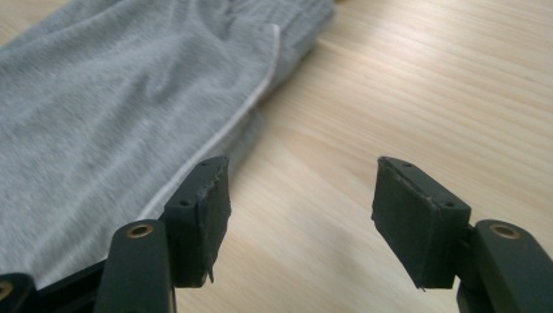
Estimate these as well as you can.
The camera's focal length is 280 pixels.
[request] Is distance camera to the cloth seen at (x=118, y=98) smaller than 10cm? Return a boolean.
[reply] False
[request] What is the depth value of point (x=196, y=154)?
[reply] 15.5cm.
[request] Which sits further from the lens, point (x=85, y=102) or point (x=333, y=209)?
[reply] Point (x=85, y=102).
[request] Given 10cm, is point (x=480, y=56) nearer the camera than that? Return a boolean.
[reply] False
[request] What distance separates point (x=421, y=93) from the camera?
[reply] 18.1cm.
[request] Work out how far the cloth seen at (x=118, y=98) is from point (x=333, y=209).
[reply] 14.6cm.
